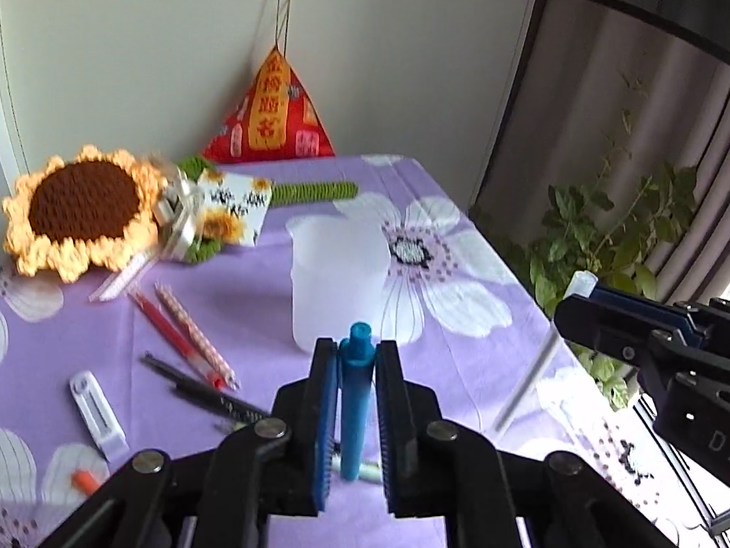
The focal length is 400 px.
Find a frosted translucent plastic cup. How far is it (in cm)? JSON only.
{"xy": [332, 303], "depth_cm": 28.0}
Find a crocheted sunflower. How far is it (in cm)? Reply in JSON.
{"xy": [83, 212], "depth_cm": 31.8}
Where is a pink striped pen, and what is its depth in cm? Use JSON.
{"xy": [165, 294], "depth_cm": 33.6}
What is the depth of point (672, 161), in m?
0.570
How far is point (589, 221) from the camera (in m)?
0.608
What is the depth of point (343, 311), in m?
0.288
